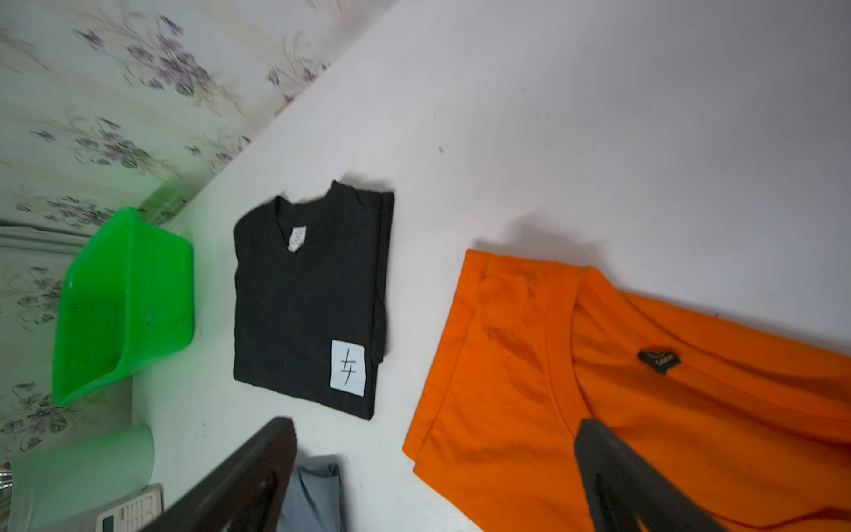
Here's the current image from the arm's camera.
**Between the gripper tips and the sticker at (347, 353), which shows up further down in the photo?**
The gripper tips.

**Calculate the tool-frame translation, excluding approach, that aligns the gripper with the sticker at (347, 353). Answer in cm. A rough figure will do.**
9 left and 14 down

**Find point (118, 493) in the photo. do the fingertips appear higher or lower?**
Higher.

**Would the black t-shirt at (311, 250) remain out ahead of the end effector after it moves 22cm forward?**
Yep.

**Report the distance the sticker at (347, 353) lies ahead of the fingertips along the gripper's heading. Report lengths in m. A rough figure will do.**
0.19

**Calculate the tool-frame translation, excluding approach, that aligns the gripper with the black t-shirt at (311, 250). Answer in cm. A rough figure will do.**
15 left and 6 down

